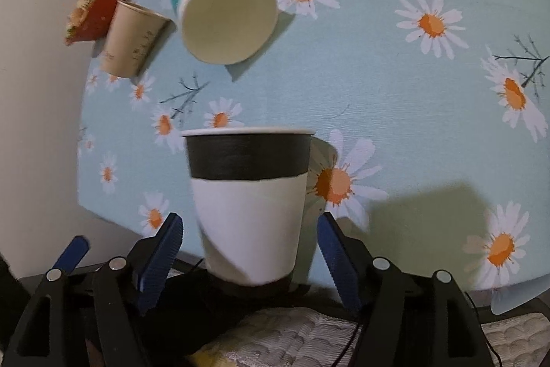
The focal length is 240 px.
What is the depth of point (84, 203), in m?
0.367
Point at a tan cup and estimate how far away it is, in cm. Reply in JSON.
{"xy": [135, 27], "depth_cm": 21.4}
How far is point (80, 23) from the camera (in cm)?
29.3
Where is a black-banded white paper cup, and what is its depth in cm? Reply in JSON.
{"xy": [247, 174], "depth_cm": 10.3}
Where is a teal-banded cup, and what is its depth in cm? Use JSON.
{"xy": [228, 10], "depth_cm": 13.7}
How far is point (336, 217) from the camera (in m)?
0.140
